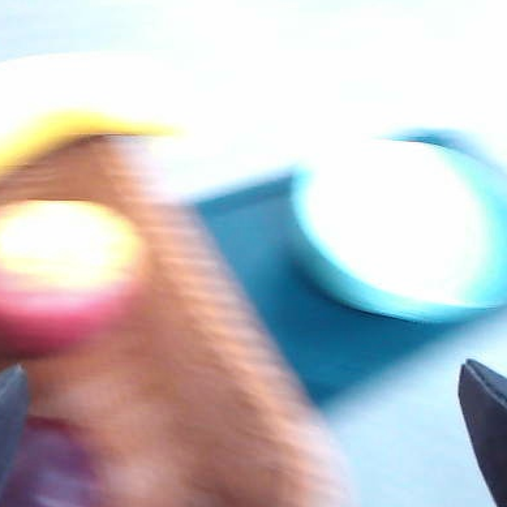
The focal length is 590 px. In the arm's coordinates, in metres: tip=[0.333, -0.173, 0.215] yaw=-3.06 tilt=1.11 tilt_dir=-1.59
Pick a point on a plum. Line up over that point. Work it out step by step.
Plum: pixel (46, 493)
Spot straight below the gripper: below the image
Offset right in the image ≈ -0.051 m
Offset up in the image ≈ 0.015 m
Image right, in the arm's axes = (cos(yaw), sin(yaw)) = (cos(-3.06), sin(-3.06)) = (-0.997, -0.082)
Image up, in the arm's axes = (-sin(yaw), cos(yaw)) = (0.082, -0.997)
Move = offset right × image right + offset up × image up = -0.051 × (-0.997, -0.082) + 0.015 × (0.082, -0.997) = (0.052, -0.011) m
Target = tip + move = (0.333, -0.173) + (0.052, -0.011) = (0.385, -0.184) m
Distance to move = √(0.052² + (-0.011)²) = 0.053 m
Already lined up (within 0.02 m)? 0.053 ≥ 0.02, so no
